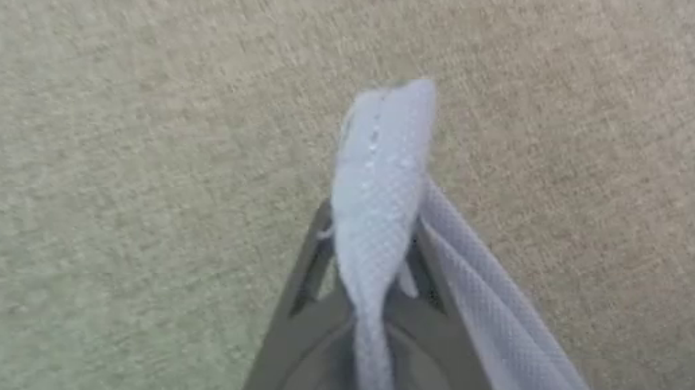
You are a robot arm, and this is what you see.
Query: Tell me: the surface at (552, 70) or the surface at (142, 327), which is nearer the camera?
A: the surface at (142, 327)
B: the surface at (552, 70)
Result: A
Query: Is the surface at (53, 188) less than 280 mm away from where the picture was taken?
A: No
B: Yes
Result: B
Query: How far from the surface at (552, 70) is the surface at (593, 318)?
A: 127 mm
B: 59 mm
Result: B
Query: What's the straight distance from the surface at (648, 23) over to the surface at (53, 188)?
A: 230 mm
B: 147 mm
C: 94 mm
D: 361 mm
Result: B
